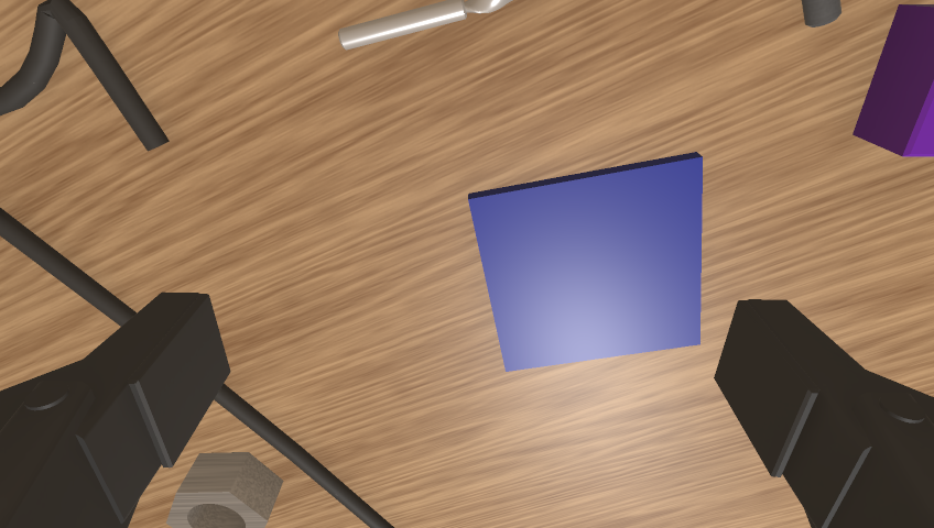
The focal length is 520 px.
(1) Sideways move to line up with the tile at x=594, y=262, please. In cm, please. A rough figure will do.
Solution: Right by 4 cm.
(2) Sideways move to line up with the nut, please. In cm, please. A rough figure will do.
Solution: Left by 10 cm.
(3) Sideways move to line up with pixel x=932, y=262, please. In cm, please. A rough figure will do.
Solution: Right by 15 cm.
(4) Sideways move to line up with pixel x=685, y=18, please. In cm, please. A rough figure will do.
Solution: Right by 6 cm.
(5) How far ahead of the fingertips is the nut, measured along the gripper's pointing direction, in cm? A rough figure will do.
Solution: Around 6 cm.
(6) How should I move — left/right, up/down — so the gripper aims at the drill bit, in cm? A rough figure will do.
Solution: Left by 2 cm, up by 5 cm.
(7) Robot self-check: advance 10 cm in gripper direction; still short of the tile at x=594, y=262? Yes or no?
Solution: No.
(8) If I want the jaws centered on the nut vertically in the wrist view, how far up or down do I go, in cm? A rough figure will do.
Solution: Down by 13 cm.
